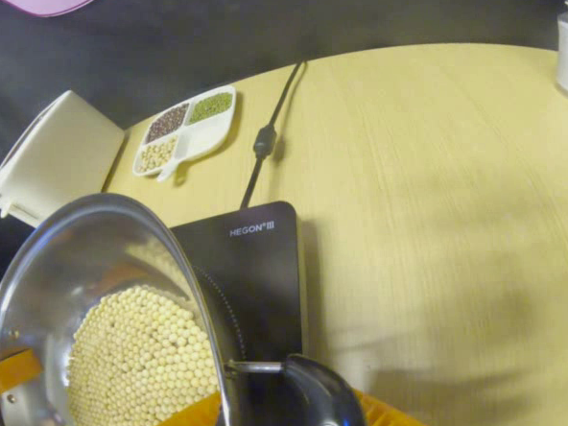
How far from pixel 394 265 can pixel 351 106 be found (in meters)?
0.22

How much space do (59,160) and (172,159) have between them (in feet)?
0.59

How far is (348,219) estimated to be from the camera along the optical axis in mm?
256

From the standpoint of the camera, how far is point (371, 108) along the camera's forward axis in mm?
318

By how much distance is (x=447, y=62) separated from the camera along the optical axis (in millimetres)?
325

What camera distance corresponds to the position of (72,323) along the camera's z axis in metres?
0.23

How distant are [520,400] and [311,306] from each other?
0.18 m

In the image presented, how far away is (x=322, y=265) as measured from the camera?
0.794ft

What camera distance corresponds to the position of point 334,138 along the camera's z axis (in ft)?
1.02

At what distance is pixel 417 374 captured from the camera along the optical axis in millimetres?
168

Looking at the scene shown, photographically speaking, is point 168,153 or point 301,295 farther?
point 168,153

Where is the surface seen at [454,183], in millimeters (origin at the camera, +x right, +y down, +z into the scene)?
(145, -34, 236)

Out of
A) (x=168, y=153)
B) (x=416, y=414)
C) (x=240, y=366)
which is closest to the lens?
(x=240, y=366)

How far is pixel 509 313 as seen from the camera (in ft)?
0.54

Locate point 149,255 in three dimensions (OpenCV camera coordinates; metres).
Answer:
(-0.093, 0.030, 0.196)

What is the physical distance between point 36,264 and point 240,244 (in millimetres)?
189

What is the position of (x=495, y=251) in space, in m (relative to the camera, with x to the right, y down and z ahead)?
(0.161, 0.026, 0.193)

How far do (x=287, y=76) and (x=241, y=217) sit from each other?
0.971 feet

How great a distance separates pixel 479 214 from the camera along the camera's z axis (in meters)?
0.21

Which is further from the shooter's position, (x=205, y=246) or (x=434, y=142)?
(x=434, y=142)

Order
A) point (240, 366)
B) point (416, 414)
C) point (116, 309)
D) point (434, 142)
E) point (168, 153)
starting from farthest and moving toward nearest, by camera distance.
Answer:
1. point (168, 153)
2. point (434, 142)
3. point (116, 309)
4. point (416, 414)
5. point (240, 366)

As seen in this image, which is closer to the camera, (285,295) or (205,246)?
(285,295)

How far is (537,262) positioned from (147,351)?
0.31 metres
